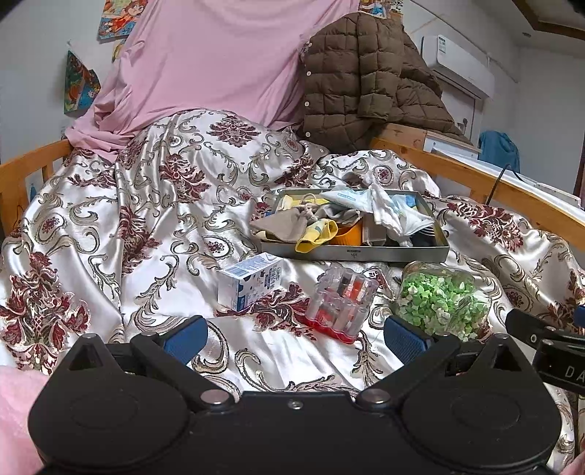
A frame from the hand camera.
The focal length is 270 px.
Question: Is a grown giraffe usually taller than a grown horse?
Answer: Yes, a grown giraffe is usually much taller than a grown horse.

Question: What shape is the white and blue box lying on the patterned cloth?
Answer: It is a rectangular block shape.

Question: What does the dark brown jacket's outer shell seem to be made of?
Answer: It seems to be made of quilted, padded fabric.

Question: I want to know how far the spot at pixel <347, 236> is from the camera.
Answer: about 48.8 cm

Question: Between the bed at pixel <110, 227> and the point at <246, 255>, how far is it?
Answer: about 25.1 cm

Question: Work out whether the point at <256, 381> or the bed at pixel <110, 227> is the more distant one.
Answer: the bed at pixel <110, 227>

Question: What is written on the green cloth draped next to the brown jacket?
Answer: The large cloth draped next to the brown jacket is pink, not green, and no writing can be seen on it.

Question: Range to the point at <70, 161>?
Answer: about 60.7 cm

